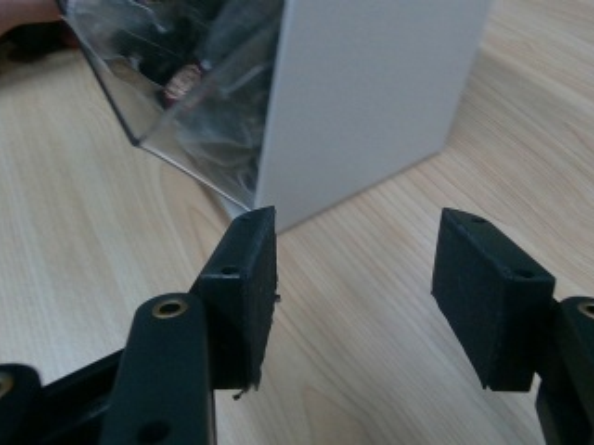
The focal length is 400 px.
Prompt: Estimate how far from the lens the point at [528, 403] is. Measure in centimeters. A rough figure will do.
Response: 15cm

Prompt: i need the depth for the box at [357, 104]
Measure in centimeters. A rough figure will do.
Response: 17cm

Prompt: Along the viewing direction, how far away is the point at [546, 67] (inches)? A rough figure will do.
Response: 11in

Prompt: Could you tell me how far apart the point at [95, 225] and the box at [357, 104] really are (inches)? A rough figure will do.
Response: 6in

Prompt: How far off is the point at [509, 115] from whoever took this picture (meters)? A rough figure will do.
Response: 0.25m

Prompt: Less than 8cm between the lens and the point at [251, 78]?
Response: Nope

